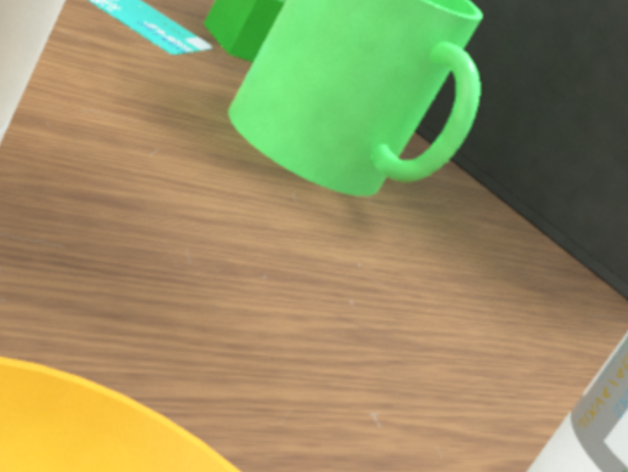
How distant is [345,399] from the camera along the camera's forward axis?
0.443 m

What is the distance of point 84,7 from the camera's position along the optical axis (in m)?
0.678

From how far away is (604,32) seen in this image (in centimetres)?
69.9

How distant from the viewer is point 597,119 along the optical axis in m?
0.706
